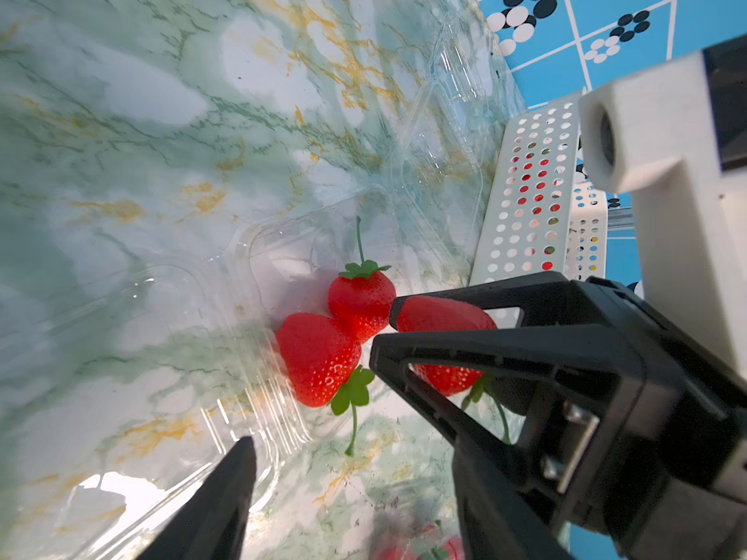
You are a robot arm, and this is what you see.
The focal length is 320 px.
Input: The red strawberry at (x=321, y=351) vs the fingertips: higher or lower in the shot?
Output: In the shot, the red strawberry at (x=321, y=351) appears higher than the fingertips.
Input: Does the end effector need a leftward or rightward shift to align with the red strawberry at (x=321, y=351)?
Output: Going by the photo, left.
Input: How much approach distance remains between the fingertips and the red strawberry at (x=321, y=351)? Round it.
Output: Something like 6 centimeters.
